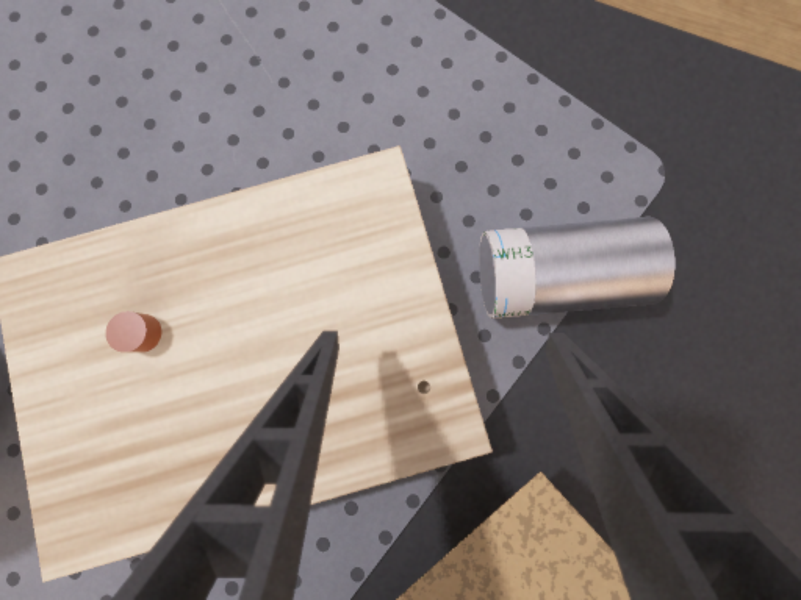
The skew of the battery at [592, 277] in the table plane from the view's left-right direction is 5 degrees.
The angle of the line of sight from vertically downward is 7 degrees.
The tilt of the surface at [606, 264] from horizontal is 10 degrees.
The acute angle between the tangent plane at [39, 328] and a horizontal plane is 0 degrees.
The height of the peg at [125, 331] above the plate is 0.01 m.
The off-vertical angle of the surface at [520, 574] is 45 degrees.
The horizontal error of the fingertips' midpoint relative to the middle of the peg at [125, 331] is 0.10 m.
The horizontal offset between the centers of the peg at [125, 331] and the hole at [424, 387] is 0.10 m.
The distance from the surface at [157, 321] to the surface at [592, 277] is 0.15 m.
